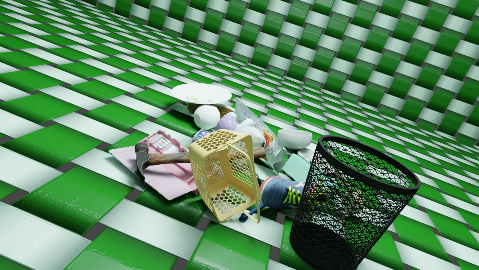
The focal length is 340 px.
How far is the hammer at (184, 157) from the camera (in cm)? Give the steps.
Opposite edges: (137, 174), (264, 148)
Physical span parallel to the image plane ≈ 32.4 cm
Apparent span = sqrt((264 - 137)^2 + (174 - 148)^2) = 130 px
Distance = focal length * physical span / apparent span = 340 * 32.4 / 130 = 84.7 cm
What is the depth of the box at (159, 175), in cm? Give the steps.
Opposite edges: (109, 150), (197, 189)
Physical span parallel to the image plane ≈ 24.5 cm
Apparent span = sqrt((197 - 109)^2 + (189 - 150)^2) = 96 px
Distance = focal length * physical span / apparent span = 340 * 24.5 / 96 = 86.8 cm
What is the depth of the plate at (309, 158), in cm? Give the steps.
Opposite edges: (298, 150), (334, 170)
Physical span parallel to the image plane ≈ 15.4 cm
Apparent span = sqrt((334 - 298)^2 + (170 - 150)^2) = 41 px
Distance = focal length * physical span / apparent span = 340 * 15.4 / 41 = 127.7 cm
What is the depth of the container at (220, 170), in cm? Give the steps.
Opposite edges: (218, 130), (231, 217)
Physical span parallel to the image plane ≈ 19.3 cm
Apparent span = sqrt((231 - 218)^2 + (217 - 130)^2) = 88 px
Distance = focal length * physical span / apparent span = 340 * 19.3 / 88 = 74.6 cm
